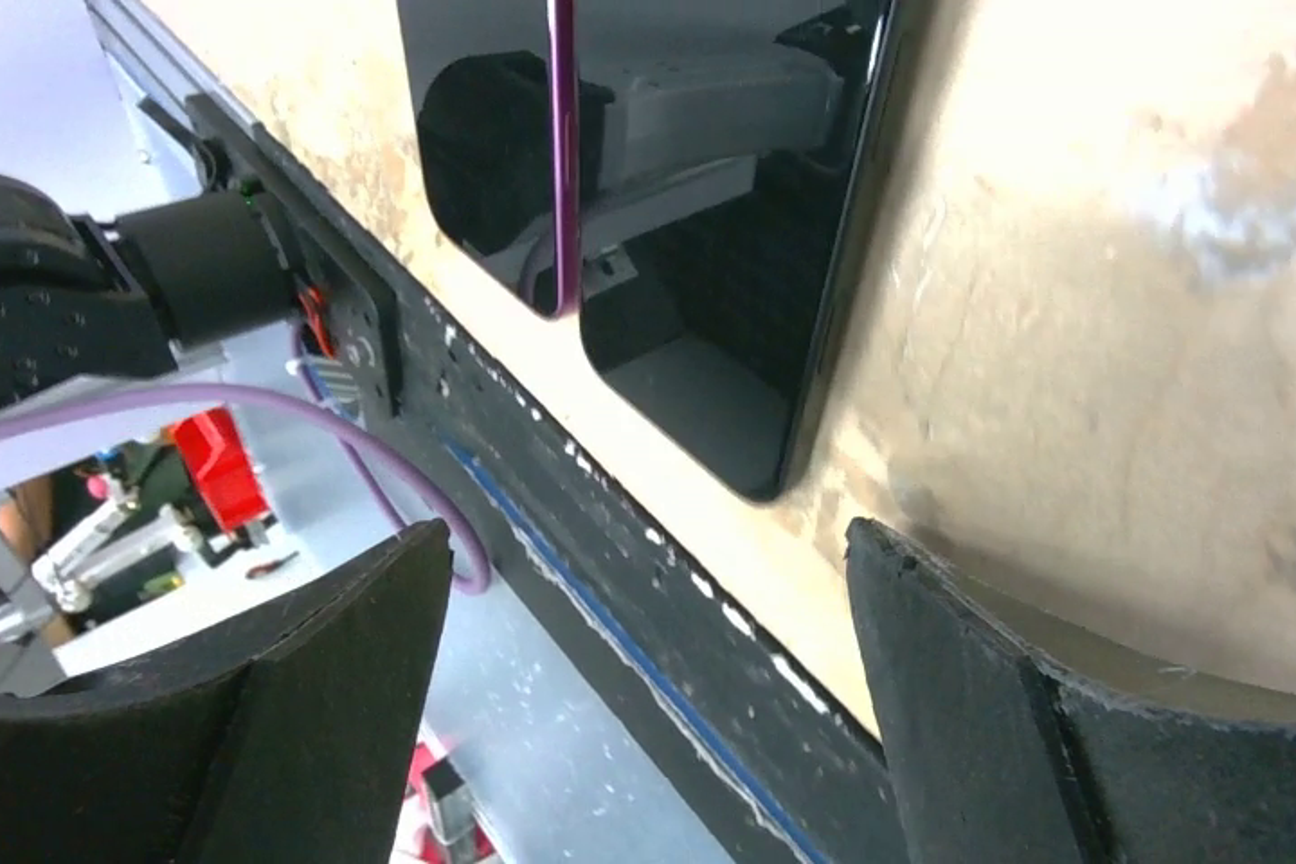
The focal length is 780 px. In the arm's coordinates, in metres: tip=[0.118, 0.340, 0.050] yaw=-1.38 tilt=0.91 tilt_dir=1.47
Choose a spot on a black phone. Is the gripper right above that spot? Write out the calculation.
Black phone: at (733, 90)
Where the gripper would land: (781, 500)
Offset right in the image ≈ -0.016 m
Offset up in the image ≈ 0.080 m
Image right, in the arm's axes = (cos(yaw), sin(yaw)) = (cos(-1.38), sin(-1.38)) = (0.190, -0.982)
Image up, in the arm's axes = (-sin(yaw), cos(yaw)) = (0.982, 0.190)
Move = offset right × image right + offset up × image up = -0.016 × (0.190, -0.982) + 0.080 × (0.982, 0.190) = (0.076, 0.031) m
New position = tip + move = (0.118, 0.340) + (0.076, 0.031) = (0.194, 0.371) m
Length of the move = √(0.076² + 0.031²) = 0.082 m
Lined up (within 0.02 m)? 0.082 ≥ 0.02, so no
